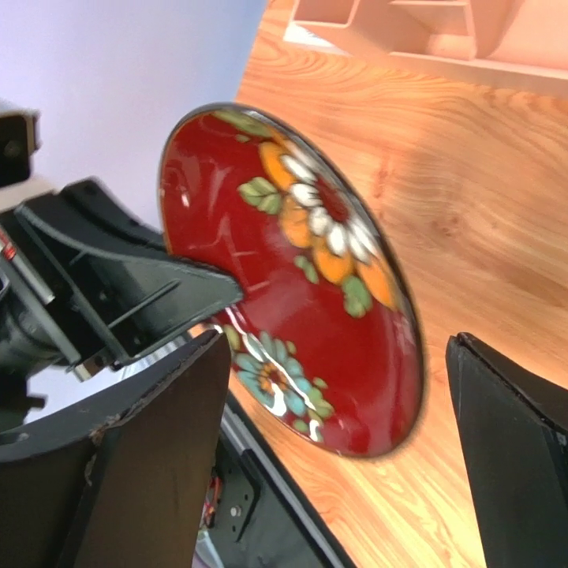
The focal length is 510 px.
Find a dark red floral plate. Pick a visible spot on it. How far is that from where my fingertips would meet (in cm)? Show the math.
Where the fingertips would meet: pixel (334, 340), depth: about 14.9 cm
Dark red floral plate: pixel (267, 219), depth: about 20.1 cm
Ahead = object depth - fingertip depth = 20.1 - 14.9 = 5.2 cm
Right of the fingertips: about -2.6 cm
Down from the fingertips: about -4.2 cm
Total distance = sqrt(ahead^2 + right^2 + down^2) = sqrt(5.2^2 + (-2.6)^2 + (-4.2)^2) = 7.2 cm
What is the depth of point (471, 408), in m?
0.121
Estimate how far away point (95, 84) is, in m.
0.625
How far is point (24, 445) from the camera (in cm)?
6.9
